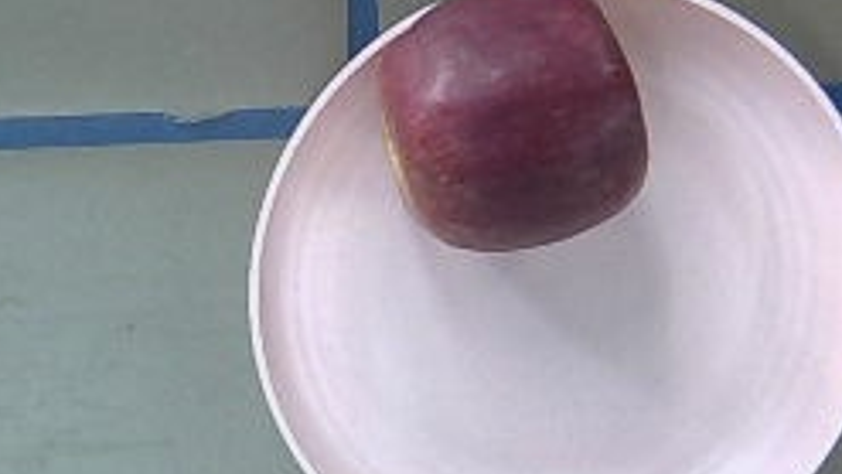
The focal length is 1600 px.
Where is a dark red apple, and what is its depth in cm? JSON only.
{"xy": [519, 148], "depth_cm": 43.5}
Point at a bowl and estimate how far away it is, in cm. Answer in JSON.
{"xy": [564, 421], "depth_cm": 52.8}
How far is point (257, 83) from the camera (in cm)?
51.0
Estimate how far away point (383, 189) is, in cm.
51.0
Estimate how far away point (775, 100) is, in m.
0.492
